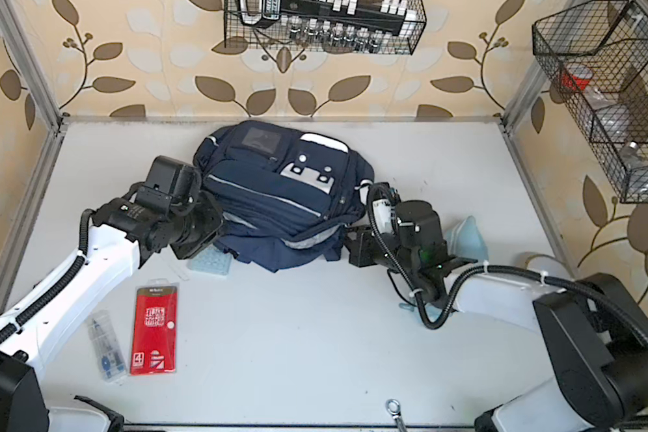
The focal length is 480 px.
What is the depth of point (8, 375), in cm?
40.9
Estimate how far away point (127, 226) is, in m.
0.571
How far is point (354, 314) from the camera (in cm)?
90.1
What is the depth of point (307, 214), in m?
0.885
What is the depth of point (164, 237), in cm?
60.8
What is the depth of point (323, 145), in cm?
110.4
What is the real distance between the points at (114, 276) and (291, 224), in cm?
38.4
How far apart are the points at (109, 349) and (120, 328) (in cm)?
4.1
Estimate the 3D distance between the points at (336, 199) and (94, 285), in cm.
57.9
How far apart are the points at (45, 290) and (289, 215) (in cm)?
46.1
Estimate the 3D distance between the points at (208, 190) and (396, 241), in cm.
34.3
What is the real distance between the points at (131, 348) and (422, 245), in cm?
53.9
